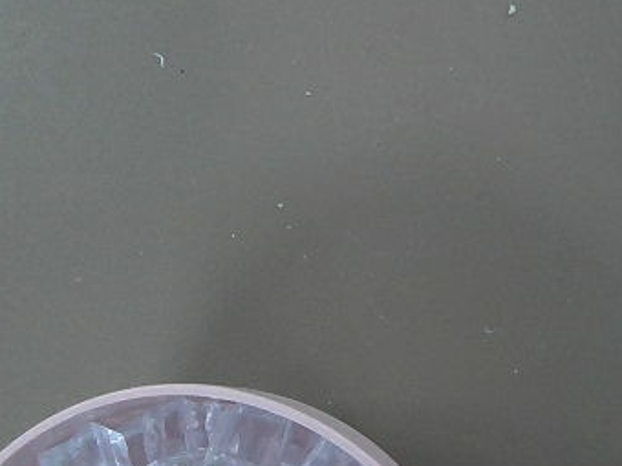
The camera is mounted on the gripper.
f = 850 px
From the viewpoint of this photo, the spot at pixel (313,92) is 14.3 inches away.
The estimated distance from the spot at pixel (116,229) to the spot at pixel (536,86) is 7.6 inches.
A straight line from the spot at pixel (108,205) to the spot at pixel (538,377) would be 7.9 inches long.
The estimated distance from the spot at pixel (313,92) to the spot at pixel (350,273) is 3.1 inches.
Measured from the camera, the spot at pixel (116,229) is 15.3 inches away.
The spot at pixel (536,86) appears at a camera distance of 13.4 inches.
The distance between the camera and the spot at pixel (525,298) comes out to 13.4 inches.
